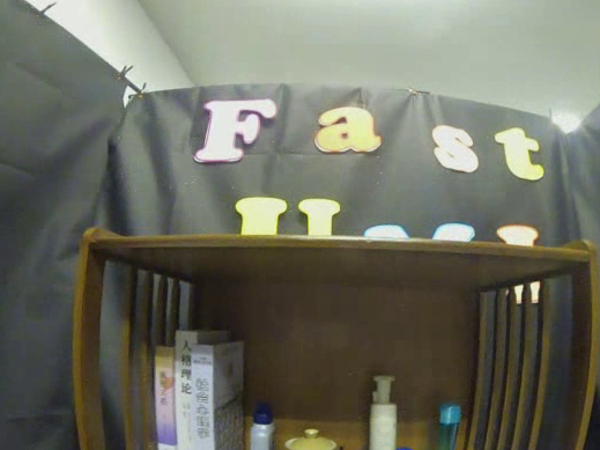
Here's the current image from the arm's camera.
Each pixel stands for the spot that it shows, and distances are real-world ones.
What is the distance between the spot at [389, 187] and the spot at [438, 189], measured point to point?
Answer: Around 17 centimeters
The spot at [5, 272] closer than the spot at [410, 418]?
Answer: No
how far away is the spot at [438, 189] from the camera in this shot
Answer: Around 119 centimeters
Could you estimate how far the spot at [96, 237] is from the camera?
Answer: Around 38 centimeters
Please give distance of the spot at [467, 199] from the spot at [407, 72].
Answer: Around 158 centimeters
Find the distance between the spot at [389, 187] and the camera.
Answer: Around 120 centimeters
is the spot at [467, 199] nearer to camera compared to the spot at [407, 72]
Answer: Yes
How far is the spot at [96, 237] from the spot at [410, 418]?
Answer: Around 61 centimeters
